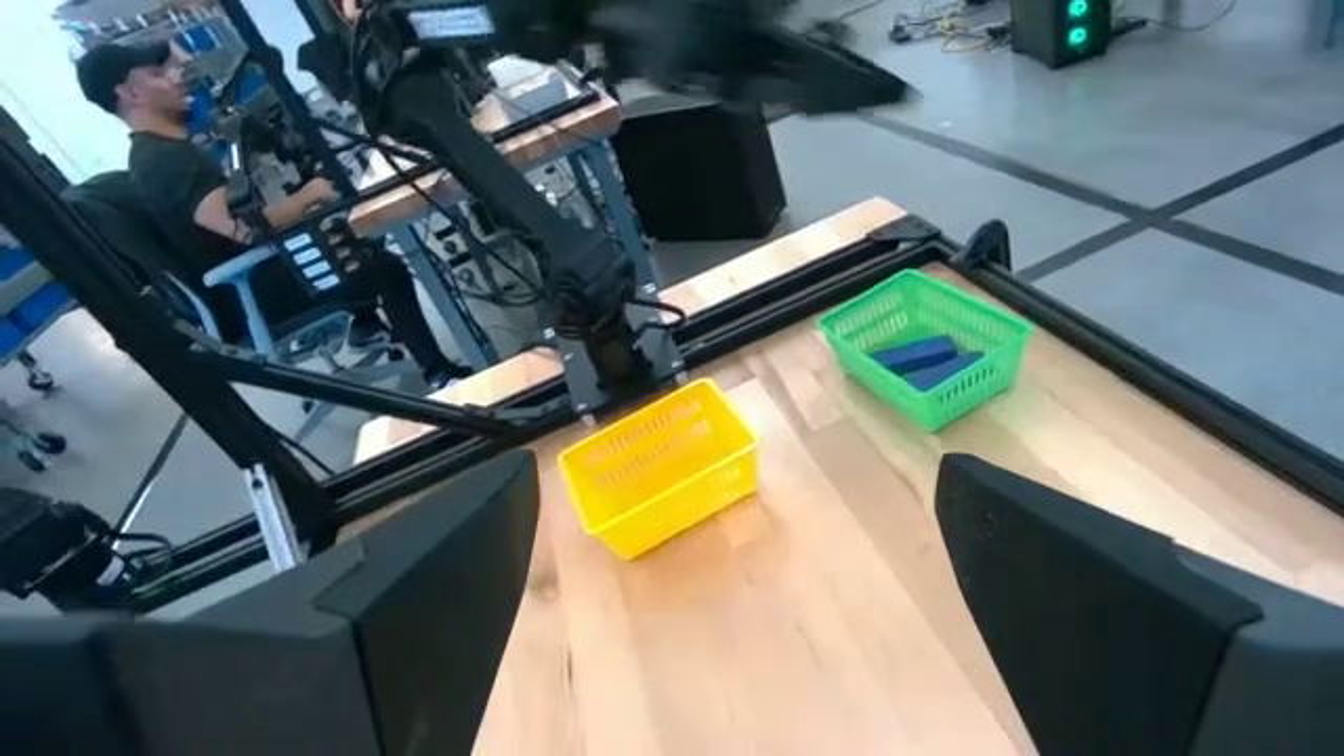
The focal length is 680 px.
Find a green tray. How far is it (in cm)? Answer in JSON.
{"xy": [912, 307], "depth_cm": 65.5}
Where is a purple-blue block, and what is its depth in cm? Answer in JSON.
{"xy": [927, 353], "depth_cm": 59.7}
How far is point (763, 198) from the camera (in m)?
2.744
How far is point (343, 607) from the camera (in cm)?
6.2
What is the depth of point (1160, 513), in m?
0.438
